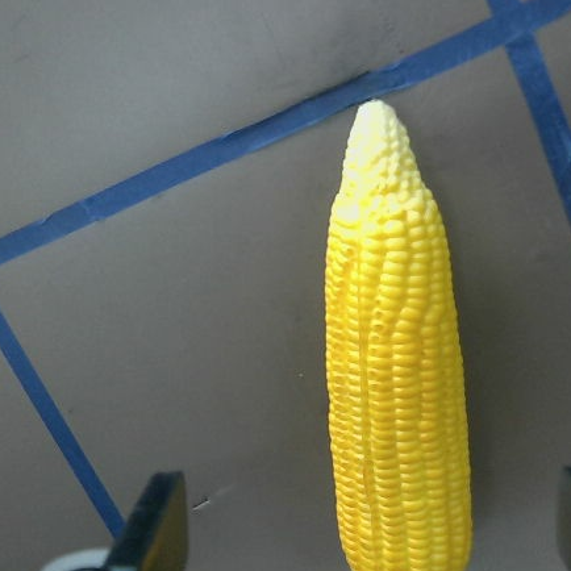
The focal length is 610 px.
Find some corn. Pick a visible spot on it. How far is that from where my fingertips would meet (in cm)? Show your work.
Where the fingertips would meet: pixel (366, 483), depth ~ 16.0 cm
Corn: pixel (396, 388), depth ~ 20.2 cm
Forward = object depth - fingertip depth = 20.2 - 16.0 = 4.2 cm
Right of the fingertips ~ 1.3 cm
Down from the fingertips ~ -1.6 cm
Total distance = sqrt(forward**2 + right**2 + down**2) = sqrt(4.2**2 + 1.3**2 + (-1.6)**2) = 4.7 cm
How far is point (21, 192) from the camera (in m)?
0.245
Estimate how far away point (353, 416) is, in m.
0.212
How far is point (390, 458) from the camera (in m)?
0.209
